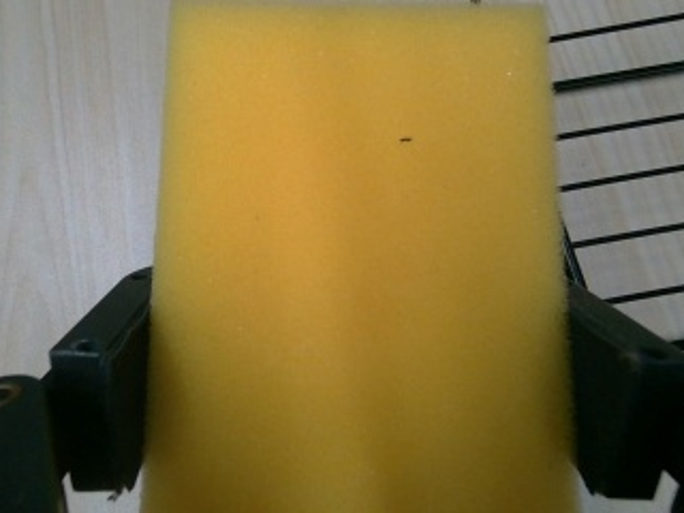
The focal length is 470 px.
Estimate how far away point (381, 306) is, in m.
0.073
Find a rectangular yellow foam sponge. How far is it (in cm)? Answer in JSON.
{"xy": [358, 358], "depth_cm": 7.2}
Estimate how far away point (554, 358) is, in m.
0.074
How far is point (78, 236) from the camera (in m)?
0.174
